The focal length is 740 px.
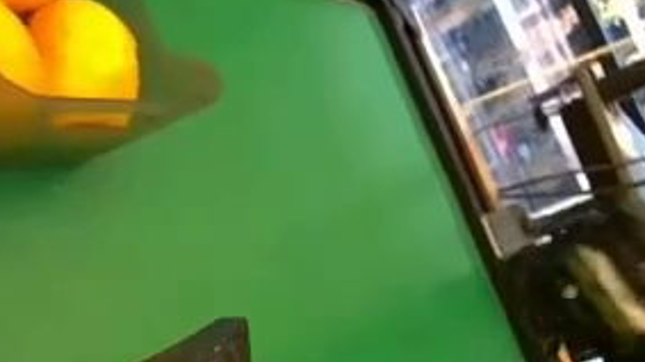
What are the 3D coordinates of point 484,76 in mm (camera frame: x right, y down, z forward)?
(743, -476, 3367)

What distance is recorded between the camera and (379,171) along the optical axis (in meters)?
0.675

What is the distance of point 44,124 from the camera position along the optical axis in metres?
0.288

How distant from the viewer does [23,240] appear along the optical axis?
1.077 feet

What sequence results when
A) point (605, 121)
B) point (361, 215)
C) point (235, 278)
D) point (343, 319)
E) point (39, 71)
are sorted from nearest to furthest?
point (39, 71), point (235, 278), point (343, 319), point (361, 215), point (605, 121)

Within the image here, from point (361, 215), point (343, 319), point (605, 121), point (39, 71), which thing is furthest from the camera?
point (605, 121)

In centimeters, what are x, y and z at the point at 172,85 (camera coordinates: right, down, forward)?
(-7.1, -4.5, 35.8)

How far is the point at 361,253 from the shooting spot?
0.576 meters

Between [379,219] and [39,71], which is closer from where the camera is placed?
[39,71]

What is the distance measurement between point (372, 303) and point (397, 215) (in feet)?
0.428

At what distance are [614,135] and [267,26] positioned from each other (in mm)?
693

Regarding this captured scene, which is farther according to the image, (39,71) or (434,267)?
(434,267)

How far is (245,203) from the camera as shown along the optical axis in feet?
1.566

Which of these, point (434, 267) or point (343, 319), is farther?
point (434, 267)

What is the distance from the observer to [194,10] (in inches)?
20.81

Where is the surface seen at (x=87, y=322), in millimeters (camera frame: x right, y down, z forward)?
(-106, 64, 336)

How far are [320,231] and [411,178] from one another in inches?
8.42

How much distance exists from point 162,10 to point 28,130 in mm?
226

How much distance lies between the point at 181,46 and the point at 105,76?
167mm

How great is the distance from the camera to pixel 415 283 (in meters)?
0.637

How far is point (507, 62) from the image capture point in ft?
10.914

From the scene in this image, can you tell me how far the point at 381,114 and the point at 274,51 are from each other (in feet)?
0.555

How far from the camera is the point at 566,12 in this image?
3213 millimetres
